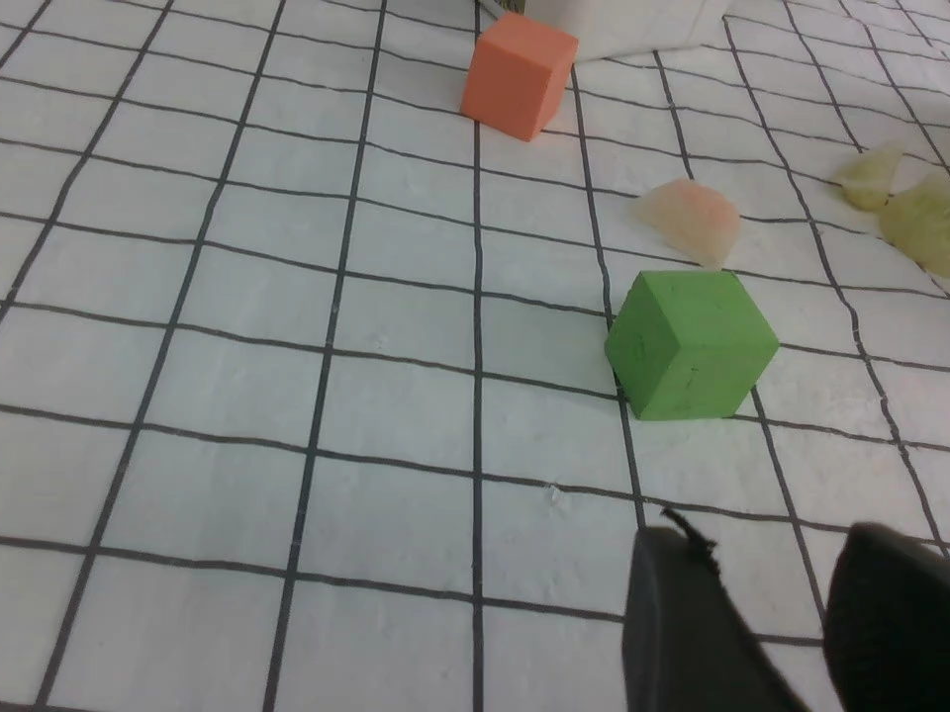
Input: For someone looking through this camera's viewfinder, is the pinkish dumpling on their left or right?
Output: right
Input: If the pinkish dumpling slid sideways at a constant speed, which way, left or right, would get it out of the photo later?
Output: left
